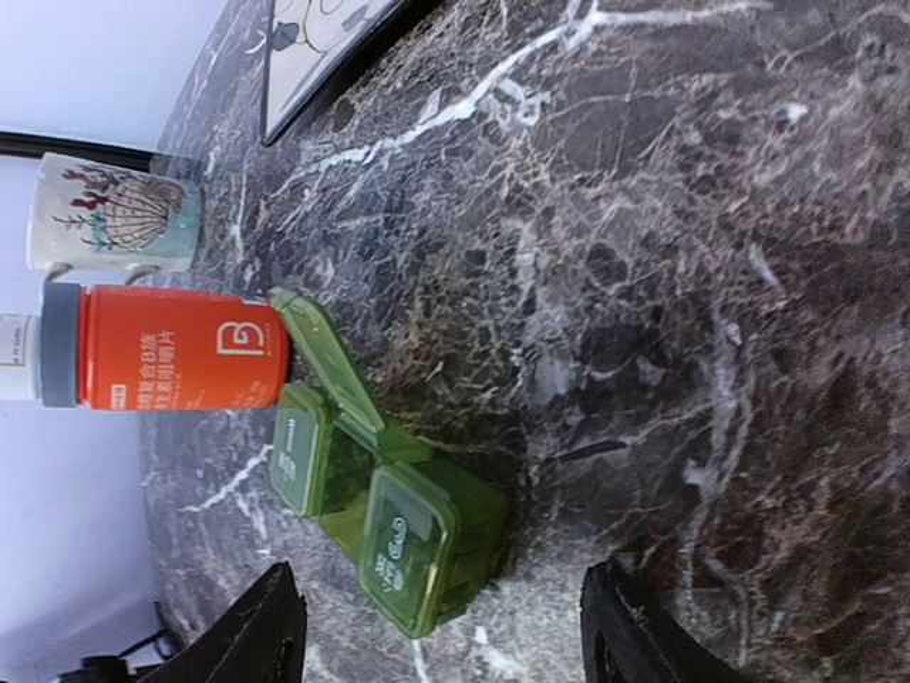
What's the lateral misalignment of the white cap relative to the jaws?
0.158 m left.
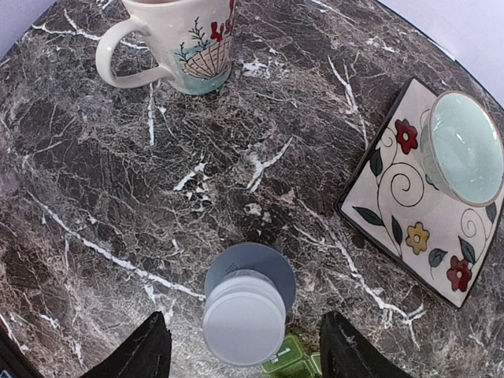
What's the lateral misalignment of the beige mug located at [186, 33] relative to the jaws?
0.044 m left.
